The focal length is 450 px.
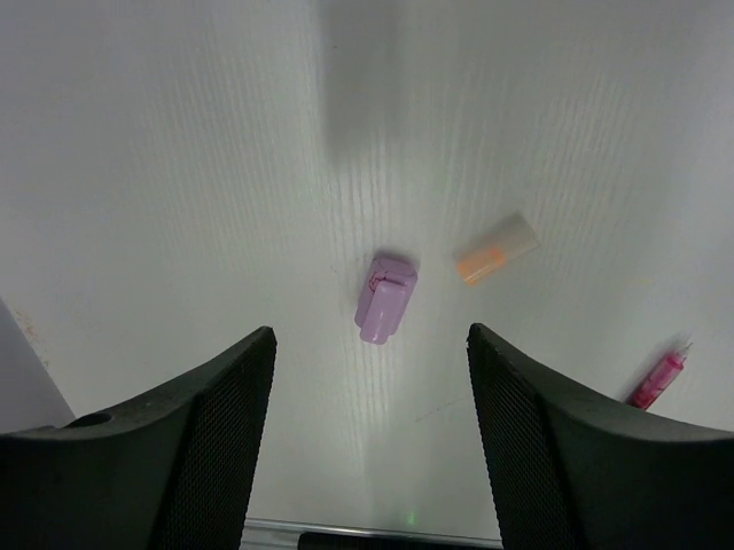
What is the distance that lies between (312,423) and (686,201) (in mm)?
253

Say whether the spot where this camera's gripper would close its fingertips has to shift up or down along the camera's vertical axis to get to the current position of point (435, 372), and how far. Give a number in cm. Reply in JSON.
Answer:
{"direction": "down", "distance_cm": 3.9}

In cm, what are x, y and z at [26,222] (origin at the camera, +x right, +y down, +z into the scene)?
(-18.6, -2.9, 23.9)

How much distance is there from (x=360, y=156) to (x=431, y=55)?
50mm

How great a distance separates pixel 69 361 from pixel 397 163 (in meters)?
0.263

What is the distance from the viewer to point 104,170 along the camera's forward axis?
215 millimetres

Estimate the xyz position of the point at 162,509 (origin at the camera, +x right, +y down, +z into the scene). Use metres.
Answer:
(-0.034, 0.037, 0.071)

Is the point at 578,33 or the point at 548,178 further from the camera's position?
the point at 548,178

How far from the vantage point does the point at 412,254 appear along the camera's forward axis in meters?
0.224

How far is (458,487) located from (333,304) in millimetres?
191

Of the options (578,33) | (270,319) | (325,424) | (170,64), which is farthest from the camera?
(325,424)

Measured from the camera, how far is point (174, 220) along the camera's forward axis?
0.227 m

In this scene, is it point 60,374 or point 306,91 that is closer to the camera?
point 306,91

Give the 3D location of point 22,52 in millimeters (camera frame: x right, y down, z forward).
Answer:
(-148, -95, 188)

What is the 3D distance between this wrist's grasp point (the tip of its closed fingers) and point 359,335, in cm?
11.1

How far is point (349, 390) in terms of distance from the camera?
288 millimetres

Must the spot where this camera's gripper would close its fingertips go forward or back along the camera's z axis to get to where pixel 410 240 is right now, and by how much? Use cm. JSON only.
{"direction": "forward", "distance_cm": 7.0}

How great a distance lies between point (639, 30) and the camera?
16.0cm

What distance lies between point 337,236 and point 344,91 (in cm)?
6.9

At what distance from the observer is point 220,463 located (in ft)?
0.315

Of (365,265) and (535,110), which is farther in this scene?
(365,265)

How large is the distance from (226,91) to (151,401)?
0.479ft

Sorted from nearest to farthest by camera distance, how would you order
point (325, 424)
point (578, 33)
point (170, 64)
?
point (578, 33) → point (170, 64) → point (325, 424)

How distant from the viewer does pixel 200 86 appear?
0.188m

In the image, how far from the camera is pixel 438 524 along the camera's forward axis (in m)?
0.374

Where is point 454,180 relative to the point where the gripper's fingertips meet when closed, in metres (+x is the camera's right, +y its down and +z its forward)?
(0.038, -0.062, 0.051)

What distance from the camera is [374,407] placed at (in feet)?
0.965
